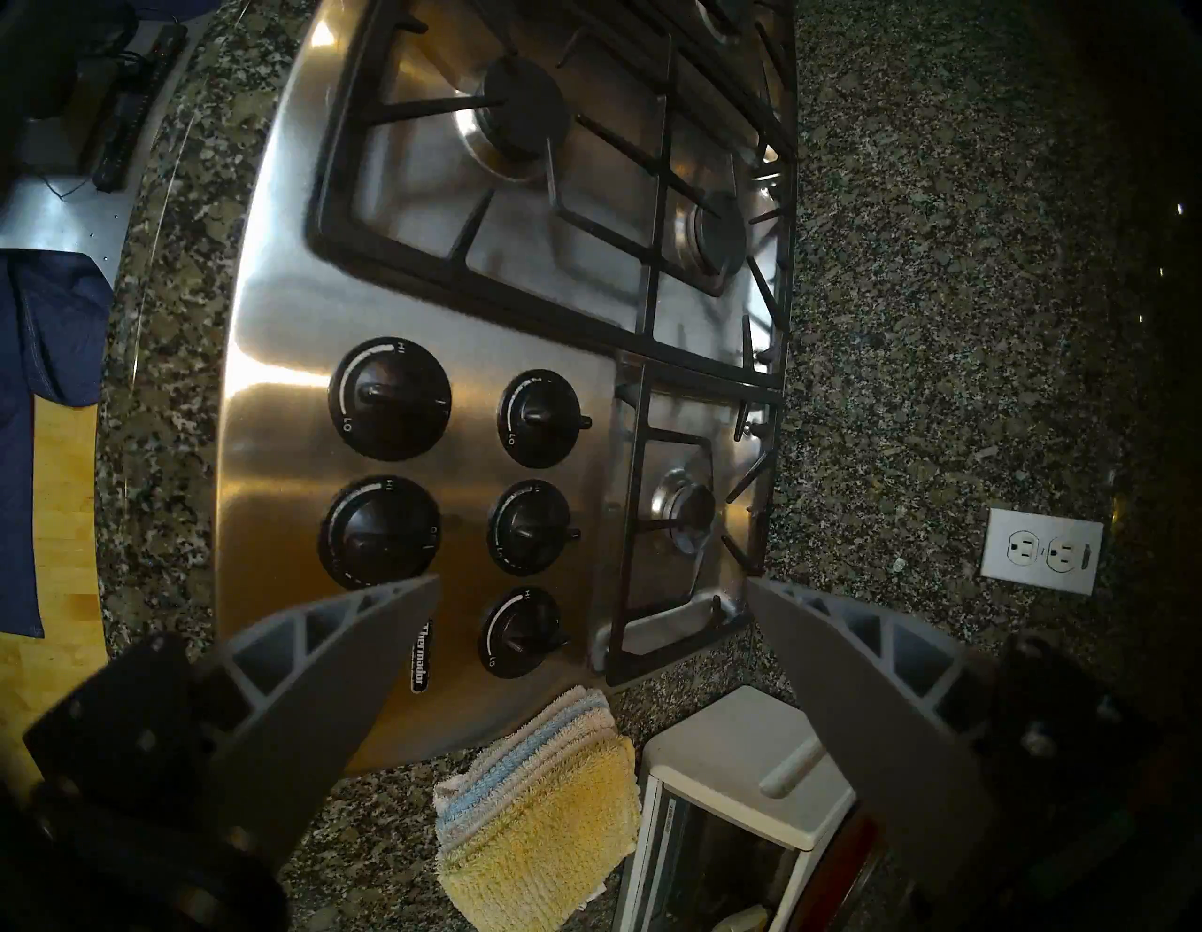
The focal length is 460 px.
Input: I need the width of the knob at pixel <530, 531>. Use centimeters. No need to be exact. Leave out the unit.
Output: 7
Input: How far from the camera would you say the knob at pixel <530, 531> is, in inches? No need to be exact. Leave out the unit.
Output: 12
